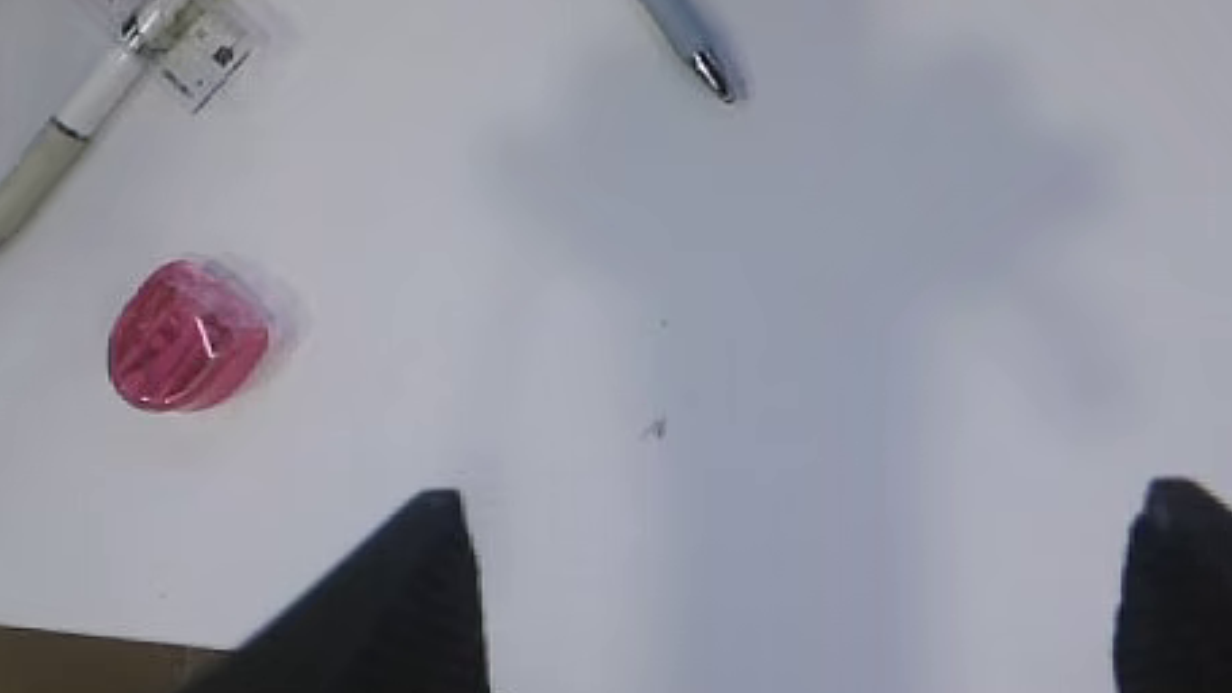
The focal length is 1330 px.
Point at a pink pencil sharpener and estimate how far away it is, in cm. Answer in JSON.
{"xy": [193, 334], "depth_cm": 37.9}
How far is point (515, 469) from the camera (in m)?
0.380
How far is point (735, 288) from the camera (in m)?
0.377
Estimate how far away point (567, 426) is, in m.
0.379
